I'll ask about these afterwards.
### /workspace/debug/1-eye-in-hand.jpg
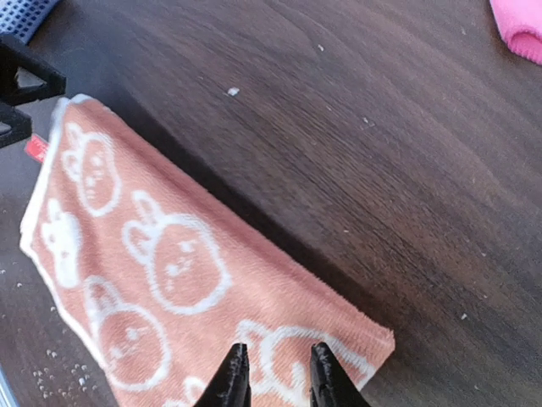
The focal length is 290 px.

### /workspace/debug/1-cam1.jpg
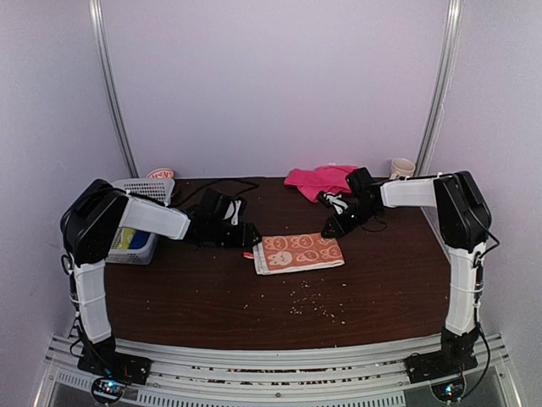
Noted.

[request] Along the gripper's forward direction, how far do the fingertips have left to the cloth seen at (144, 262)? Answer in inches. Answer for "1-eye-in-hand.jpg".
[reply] 1.8
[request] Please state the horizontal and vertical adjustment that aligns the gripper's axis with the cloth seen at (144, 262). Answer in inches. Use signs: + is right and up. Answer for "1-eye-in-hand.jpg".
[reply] [-2.6, +0.3]
